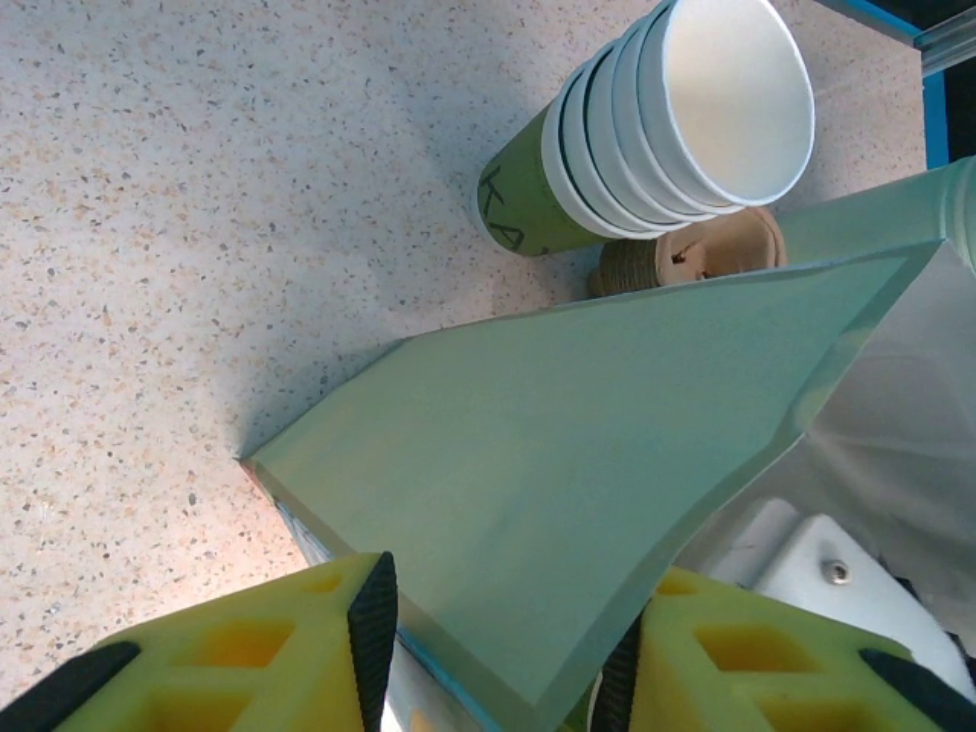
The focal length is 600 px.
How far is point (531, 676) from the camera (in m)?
0.07
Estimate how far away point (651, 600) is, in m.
0.07
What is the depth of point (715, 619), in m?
0.07
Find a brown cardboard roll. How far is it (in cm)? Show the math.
Pixel: (705, 252)
Opposite edges: (597, 267), (782, 234)
Size in pixels = √((782 − 597)² + (267 − 234)²) = 188 px
True size ≈ 11.5 cm
Distance = focal length × true size / size in pixels = 600 × 11.5 / 188 = 36.7 cm
